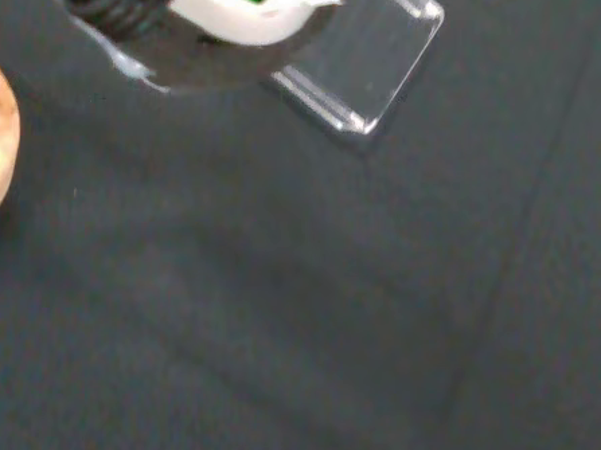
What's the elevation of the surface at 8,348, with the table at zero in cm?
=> about 0.0 cm
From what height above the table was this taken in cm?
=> about 30.8 cm
